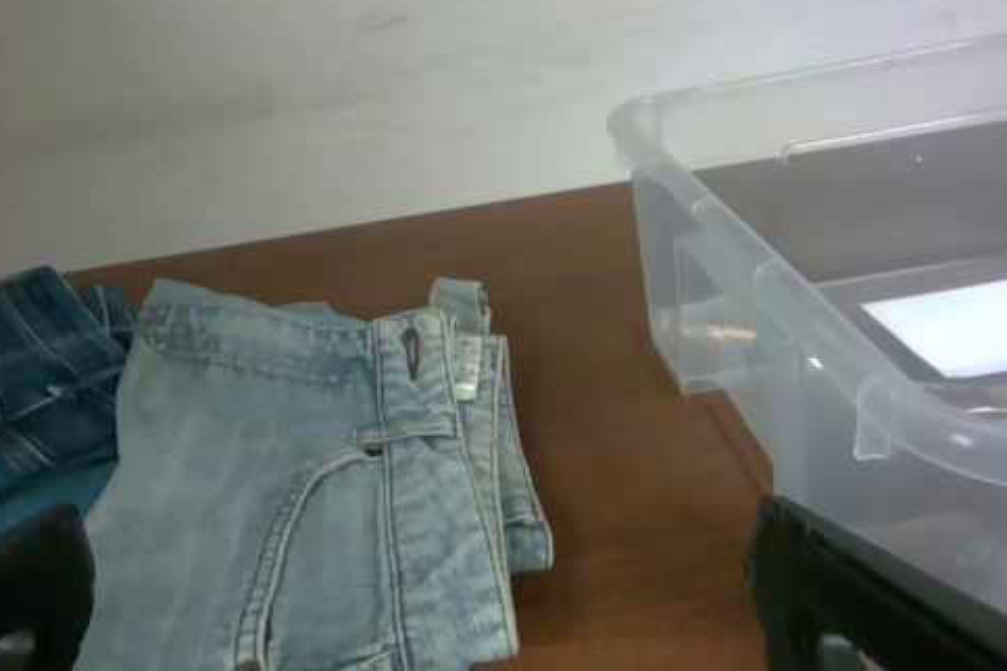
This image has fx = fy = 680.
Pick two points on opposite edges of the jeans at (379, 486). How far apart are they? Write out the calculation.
True span: about 19.5 cm
Edge pixels: (118, 474), (532, 494)
Span in the image = sqrt((532 - 118)^2 + (494 - 474)^2) = 414 px
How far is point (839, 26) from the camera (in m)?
0.551
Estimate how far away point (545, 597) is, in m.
0.275
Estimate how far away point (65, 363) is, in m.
0.400
